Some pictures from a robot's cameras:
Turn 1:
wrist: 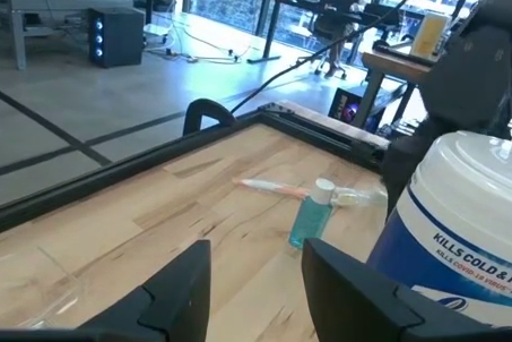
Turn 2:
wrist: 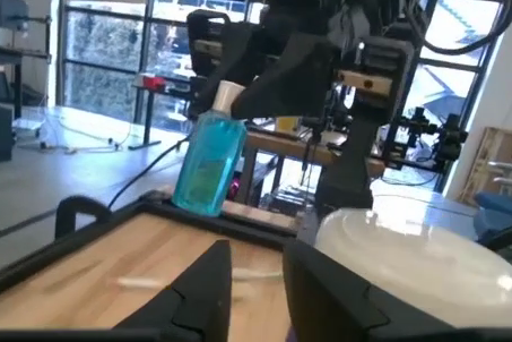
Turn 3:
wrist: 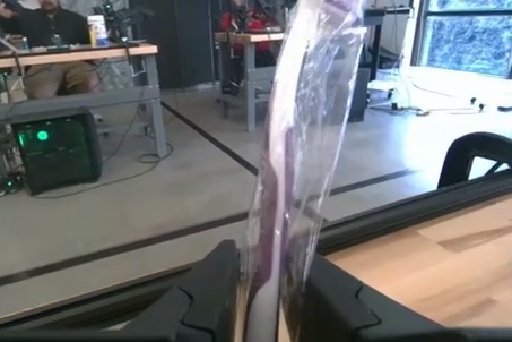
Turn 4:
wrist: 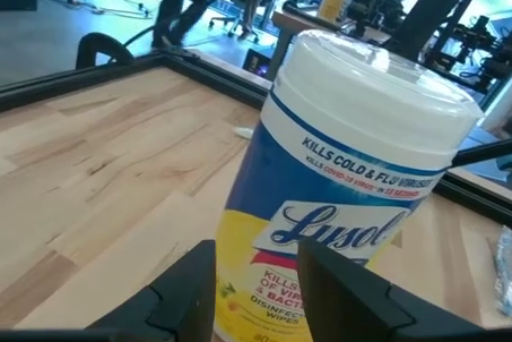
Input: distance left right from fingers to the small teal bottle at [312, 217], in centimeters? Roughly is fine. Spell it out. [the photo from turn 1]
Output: Right nine centimetres.
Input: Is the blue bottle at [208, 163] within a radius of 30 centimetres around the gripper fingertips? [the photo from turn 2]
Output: Yes.
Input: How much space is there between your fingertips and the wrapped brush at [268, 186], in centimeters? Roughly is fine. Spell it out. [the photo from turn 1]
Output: Forty-five centimetres.
